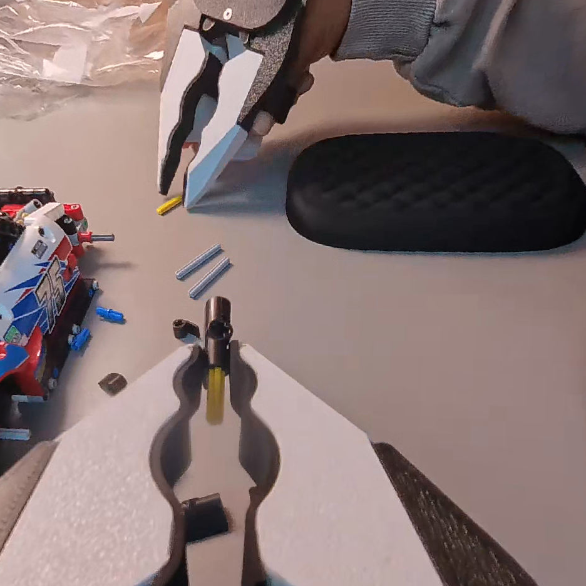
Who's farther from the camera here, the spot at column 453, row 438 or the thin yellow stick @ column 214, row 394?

Probably the spot at column 453, row 438.

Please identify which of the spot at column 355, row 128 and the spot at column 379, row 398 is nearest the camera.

The spot at column 379, row 398 is the nearer one.

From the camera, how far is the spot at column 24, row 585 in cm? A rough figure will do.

Around 6cm.

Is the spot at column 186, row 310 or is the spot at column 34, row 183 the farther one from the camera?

It's the spot at column 34, row 183.

